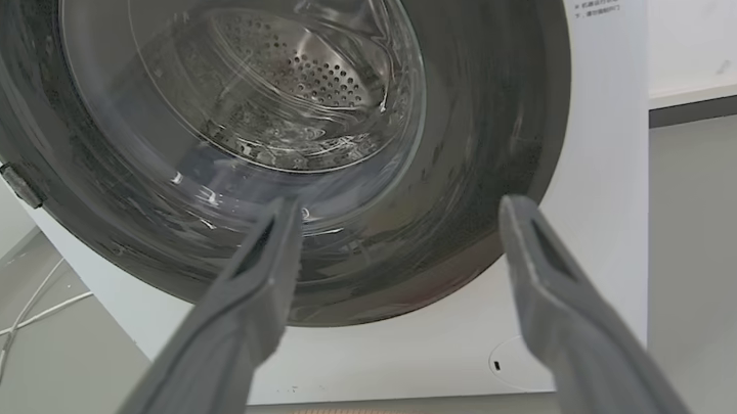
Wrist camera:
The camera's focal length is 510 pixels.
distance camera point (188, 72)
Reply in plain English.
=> 46.8 centimeters or so.
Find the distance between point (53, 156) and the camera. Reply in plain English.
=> Close to 47.0 centimeters.
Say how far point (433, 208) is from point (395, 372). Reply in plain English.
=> Looks like 29.4 centimeters.
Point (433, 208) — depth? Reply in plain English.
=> Close to 42.7 centimeters.
